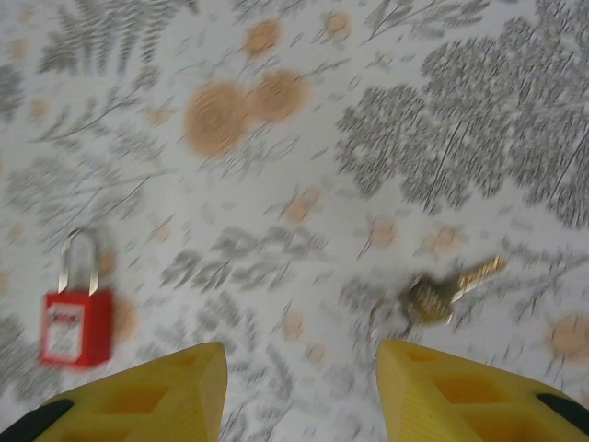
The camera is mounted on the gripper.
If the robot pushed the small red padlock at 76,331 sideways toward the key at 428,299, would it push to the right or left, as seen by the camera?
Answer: right
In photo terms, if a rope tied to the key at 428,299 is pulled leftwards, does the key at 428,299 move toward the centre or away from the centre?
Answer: toward the centre
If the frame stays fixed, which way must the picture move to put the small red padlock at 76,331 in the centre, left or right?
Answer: right
